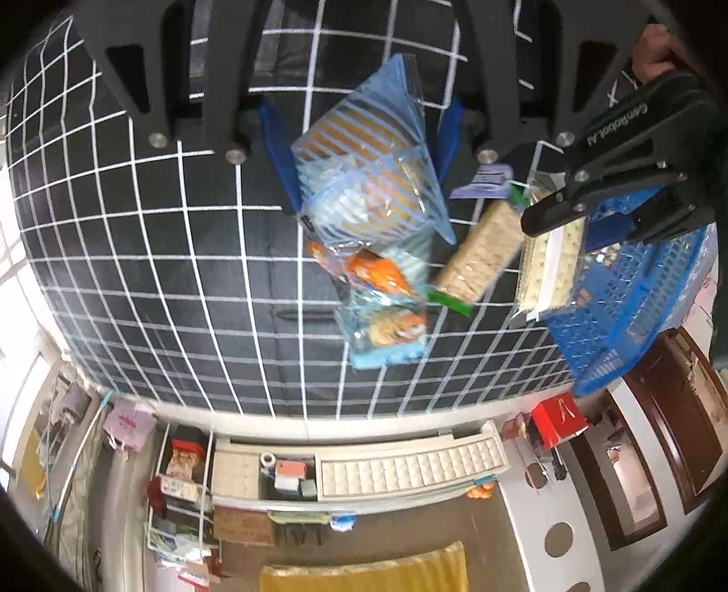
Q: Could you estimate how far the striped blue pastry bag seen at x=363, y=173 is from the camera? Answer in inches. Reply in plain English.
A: The distance from the camera to the striped blue pastry bag seen at x=363, y=173 is 3.4 inches.
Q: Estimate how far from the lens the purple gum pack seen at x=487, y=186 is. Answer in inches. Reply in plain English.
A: The purple gum pack seen at x=487, y=186 sits 7.5 inches from the camera.
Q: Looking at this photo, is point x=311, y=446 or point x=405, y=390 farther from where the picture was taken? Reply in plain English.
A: Of point x=311, y=446 and point x=405, y=390, the more remote from the camera is point x=311, y=446.
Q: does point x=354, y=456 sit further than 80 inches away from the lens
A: no
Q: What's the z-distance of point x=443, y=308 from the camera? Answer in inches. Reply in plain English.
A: Point x=443, y=308 appears at a camera distance of 11.5 inches.
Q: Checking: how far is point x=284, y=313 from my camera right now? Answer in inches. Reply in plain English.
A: The camera is separated from point x=284, y=313 by 10.6 inches.
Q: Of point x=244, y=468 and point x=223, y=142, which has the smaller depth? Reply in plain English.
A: When point x=244, y=468 and point x=223, y=142 are compared by distance to the camera, the closer is point x=223, y=142.
